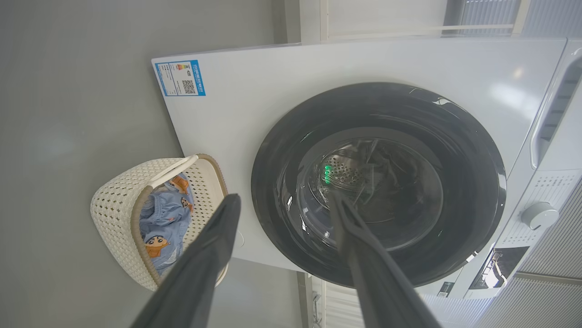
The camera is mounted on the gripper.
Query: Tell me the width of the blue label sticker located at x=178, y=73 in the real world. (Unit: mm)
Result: I'd say 65 mm.
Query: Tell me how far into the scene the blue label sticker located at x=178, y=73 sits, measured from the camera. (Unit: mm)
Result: 436 mm from the camera.
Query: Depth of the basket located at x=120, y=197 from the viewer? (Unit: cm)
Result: 34.8 cm from the camera.
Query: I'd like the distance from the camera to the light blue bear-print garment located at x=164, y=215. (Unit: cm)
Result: The camera is 43.5 cm from the light blue bear-print garment located at x=164, y=215.
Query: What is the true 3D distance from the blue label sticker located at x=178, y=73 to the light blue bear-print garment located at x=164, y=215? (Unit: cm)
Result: Around 27.8 cm.
